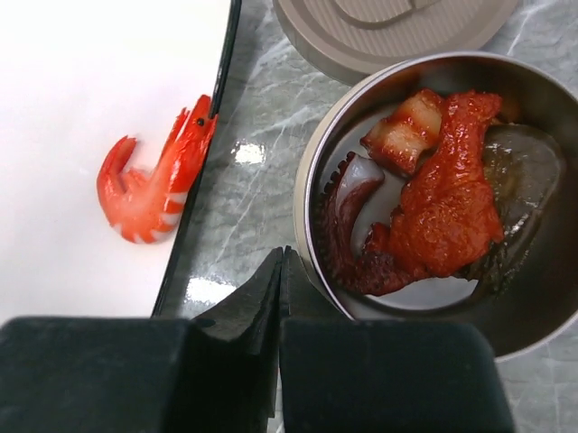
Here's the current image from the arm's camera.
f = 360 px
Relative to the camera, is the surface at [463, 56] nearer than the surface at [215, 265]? yes
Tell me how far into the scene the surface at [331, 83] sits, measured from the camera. Somewhere near 17.4 cm.
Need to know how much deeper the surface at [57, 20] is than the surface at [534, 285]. 2.9 cm more distance.
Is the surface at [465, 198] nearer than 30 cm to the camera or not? yes
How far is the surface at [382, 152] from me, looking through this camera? 14.1 cm.
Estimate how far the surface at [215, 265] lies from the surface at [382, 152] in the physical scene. Estimated: 10.0 cm.
